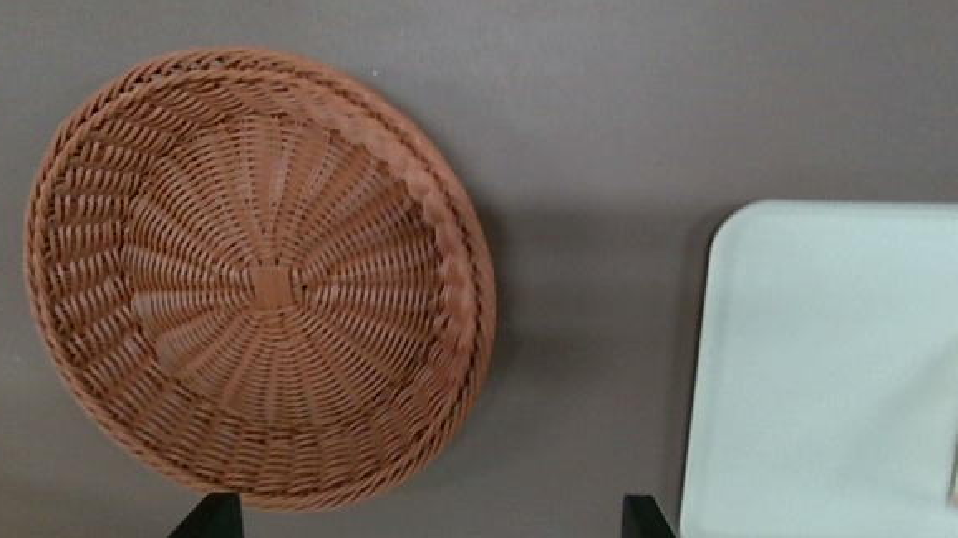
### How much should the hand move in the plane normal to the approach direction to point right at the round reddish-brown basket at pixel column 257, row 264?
Left by 13.7 cm and up by 3.0 cm.

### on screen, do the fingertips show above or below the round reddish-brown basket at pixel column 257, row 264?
Below.

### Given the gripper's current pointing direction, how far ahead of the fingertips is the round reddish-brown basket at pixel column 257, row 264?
27.2 cm.

